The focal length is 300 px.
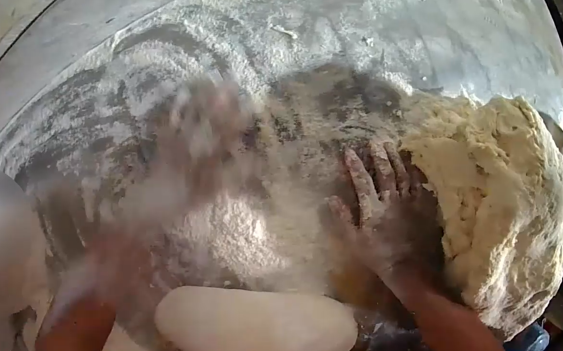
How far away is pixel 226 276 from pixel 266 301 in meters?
0.068

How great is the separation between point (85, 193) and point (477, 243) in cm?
54.0

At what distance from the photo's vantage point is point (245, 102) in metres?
0.365

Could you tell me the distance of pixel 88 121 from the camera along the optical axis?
0.368 metres

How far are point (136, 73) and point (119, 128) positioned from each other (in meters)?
0.081

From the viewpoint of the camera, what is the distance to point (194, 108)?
0.337m

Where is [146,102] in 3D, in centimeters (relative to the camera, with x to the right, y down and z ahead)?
(-18.4, -10.3, 36.6)

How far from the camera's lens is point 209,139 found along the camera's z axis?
338 mm

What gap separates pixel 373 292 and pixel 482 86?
0.357m

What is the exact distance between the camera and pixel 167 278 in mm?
405

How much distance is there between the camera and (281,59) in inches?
14.00

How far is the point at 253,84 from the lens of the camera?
0.361 metres

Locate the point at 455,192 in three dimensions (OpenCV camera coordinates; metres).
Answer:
(0.198, 0.016, 0.295)

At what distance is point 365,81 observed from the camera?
1.177 ft

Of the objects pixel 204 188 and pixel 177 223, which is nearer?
pixel 204 188

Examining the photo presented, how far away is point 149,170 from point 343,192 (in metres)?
0.262

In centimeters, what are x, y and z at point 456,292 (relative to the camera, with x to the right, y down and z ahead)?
(23.2, 15.0, 31.7)

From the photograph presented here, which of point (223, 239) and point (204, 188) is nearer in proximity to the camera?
point (204, 188)

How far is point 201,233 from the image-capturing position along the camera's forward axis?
394mm

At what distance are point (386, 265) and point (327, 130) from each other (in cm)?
18.8
